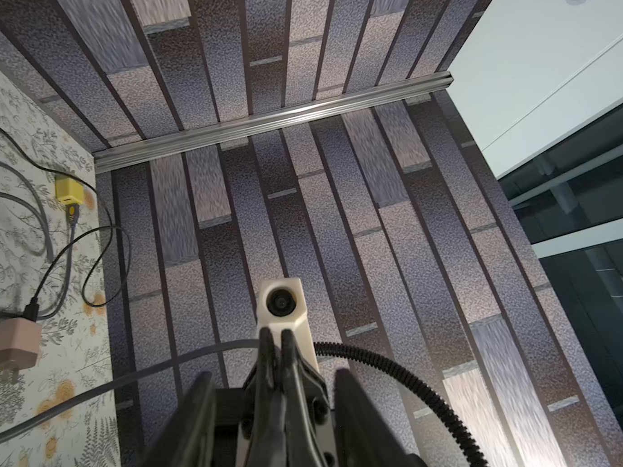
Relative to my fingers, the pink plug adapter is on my left.
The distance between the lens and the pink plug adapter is 32.7 cm.
